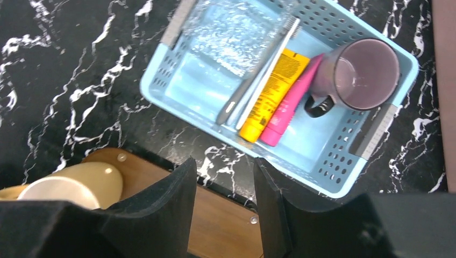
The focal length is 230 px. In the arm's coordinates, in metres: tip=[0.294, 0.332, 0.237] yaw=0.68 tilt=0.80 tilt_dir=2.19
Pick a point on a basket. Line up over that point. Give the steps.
Basket: at (320, 154)
Going straight down, the gripper lands at: (213, 137)
Gap right in the picture ≈ 0.176 m
Gap up in the picture ≈ -0.038 m
Picture right, in the arm's axes = (cos(yaw), sin(yaw)) = (cos(0.68), sin(0.68)) = (0.778, 0.629)
Picture up, in the arm's axes = (-sin(yaw), cos(yaw)) = (-0.629, 0.778)
Move = gap right × picture right + gap up × picture up = 0.176 × (0.778, 0.629) + (-0.038) × (-0.629, 0.778) = (0.161, 0.081) m
Target = tip + move = (0.294, 0.332) + (0.161, 0.081) = (0.455, 0.413) m
Distance to move = √(0.161² + 0.081²) = 0.180 m
Lined up to begin with (within 0.02 m)? 0.180 ≥ 0.02, so no
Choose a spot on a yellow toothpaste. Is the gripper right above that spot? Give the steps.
Yellow toothpaste: at (292, 63)
Going straight down, the gripper lands at: (213, 137)
Gap right in the picture ≈ 0.118 m
Gap up in the picture ≈ 0.104 m
Picture right, in the arm's axes = (cos(yaw), sin(yaw)) = (cos(0.68), sin(0.68)) = (0.778, 0.629)
Picture up, in the arm's axes = (-sin(yaw), cos(yaw)) = (-0.629, 0.778)
Move = gap right × picture right + gap up × picture up = 0.118 × (0.778, 0.629) + 0.104 × (-0.629, 0.778) = (0.026, 0.155) m
Target = tip + move = (0.294, 0.332) + (0.026, 0.155) = (0.320, 0.487) m
Distance to move = √(0.026² + 0.155²) = 0.157 m
Lined up (within 0.02 m)? 0.157 ≥ 0.02, so no
